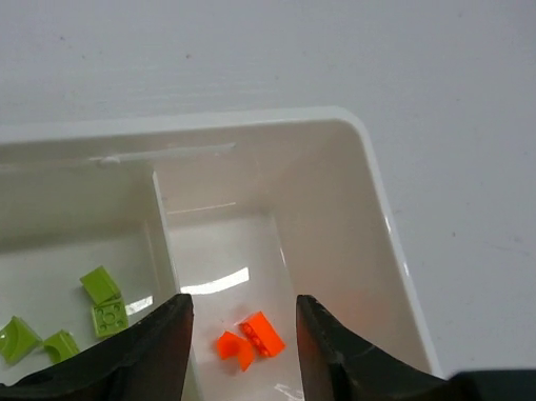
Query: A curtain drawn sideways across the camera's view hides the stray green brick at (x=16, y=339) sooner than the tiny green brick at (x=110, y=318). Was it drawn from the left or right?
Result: Left
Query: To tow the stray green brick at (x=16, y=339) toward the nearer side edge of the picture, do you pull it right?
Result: No
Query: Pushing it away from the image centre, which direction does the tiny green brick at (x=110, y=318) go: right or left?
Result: Left
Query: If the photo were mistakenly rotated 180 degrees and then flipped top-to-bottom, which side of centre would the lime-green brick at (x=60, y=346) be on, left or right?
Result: Right
